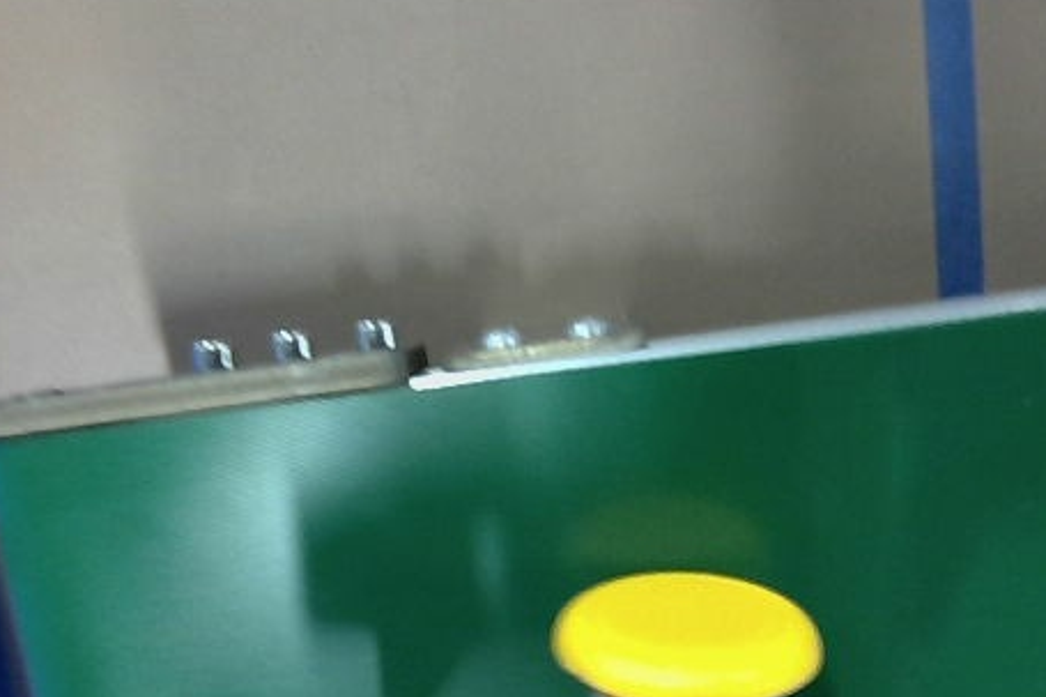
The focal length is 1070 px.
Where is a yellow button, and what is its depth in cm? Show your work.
Position in the image: (695, 645)
Edges: (552, 647), (821, 647)
Apparent span = 821 - 552 = 269 px
Physical span ≈ 4.4 cm
Distance from the camera = focal length * physical span / apparent span = 1070 * 4.4 / 269 = 17.5 cm
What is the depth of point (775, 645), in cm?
16.8
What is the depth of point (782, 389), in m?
0.175
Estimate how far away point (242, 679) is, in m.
0.189
